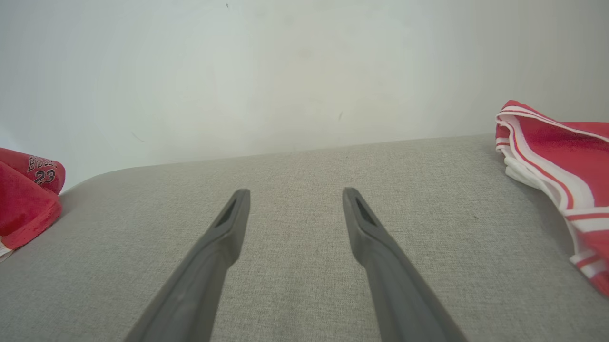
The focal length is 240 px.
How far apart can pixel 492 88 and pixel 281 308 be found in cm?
47.9

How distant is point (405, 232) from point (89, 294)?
27.0cm

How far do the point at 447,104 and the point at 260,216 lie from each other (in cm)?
39.8

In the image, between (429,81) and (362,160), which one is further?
(429,81)

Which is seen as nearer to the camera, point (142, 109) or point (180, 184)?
point (180, 184)

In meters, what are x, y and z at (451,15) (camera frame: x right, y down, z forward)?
(0.231, -0.240, 0.358)

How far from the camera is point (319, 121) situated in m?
0.50

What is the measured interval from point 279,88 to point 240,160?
0.617ft

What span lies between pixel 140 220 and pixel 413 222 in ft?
0.96

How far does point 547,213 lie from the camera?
169mm

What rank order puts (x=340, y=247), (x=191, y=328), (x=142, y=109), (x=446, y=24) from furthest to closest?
(x=142, y=109)
(x=446, y=24)
(x=340, y=247)
(x=191, y=328)

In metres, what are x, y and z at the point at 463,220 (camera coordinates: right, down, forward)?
(0.123, 0.041, 0.180)

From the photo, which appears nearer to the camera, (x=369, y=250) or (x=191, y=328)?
(x=191, y=328)

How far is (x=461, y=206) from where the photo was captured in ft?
0.63

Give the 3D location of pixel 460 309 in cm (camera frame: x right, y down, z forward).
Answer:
(8.8, 8.0, 12.8)

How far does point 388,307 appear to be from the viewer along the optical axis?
0.06m

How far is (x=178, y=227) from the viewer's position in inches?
9.57

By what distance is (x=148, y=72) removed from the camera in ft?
1.71

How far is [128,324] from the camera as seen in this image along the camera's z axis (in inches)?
6.42

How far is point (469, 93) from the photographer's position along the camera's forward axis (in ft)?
1.34

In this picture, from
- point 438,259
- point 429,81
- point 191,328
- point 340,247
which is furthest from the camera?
point 429,81

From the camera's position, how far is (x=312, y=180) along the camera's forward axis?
0.898 feet

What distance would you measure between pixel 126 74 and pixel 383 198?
634 mm
